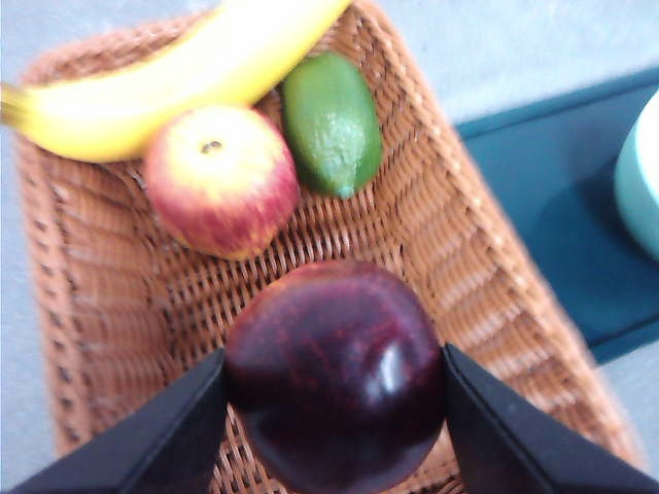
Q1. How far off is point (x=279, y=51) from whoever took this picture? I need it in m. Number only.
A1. 0.233

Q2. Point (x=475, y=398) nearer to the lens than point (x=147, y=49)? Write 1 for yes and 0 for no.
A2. 1

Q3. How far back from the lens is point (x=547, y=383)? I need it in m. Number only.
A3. 0.192

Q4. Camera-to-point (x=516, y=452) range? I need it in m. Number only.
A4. 0.077

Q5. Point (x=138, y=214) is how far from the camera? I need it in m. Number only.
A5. 0.259

